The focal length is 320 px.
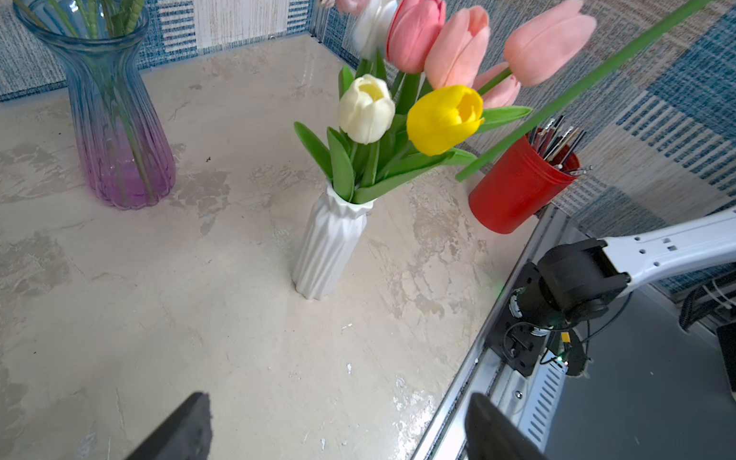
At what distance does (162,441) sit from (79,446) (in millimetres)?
329

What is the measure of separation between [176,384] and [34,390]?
0.402ft

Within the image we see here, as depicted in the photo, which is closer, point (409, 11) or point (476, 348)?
point (409, 11)

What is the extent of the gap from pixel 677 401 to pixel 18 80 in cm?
112.7

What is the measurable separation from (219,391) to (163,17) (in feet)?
2.045

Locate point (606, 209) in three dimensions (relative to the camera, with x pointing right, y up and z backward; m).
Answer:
(0.483, 0.039, -0.701)

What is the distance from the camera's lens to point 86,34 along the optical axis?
27.7 cm

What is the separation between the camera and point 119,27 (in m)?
0.275

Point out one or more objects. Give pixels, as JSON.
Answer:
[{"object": "green stem", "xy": [617, 59]}]

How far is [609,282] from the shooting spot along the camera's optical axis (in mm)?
409

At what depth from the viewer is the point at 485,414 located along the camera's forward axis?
8.8 centimetres

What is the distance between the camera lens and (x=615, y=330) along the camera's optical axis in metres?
0.592

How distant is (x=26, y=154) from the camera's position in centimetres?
39.7

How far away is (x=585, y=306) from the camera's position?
0.420 metres

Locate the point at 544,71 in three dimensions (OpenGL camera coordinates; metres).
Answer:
(0.104, 0.088, -0.199)

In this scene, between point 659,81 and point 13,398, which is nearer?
point 13,398

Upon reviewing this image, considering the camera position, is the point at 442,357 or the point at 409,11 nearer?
the point at 409,11

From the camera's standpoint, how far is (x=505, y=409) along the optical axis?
1.445ft
